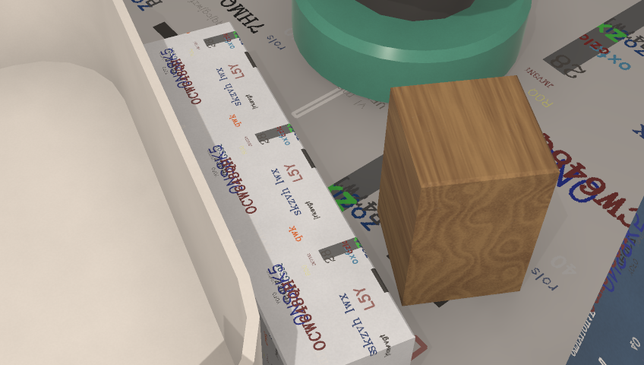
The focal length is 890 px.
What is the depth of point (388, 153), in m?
0.350
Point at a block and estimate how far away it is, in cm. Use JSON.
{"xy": [462, 188], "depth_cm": 30.5}
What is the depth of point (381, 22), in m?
0.419
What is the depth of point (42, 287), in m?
0.357
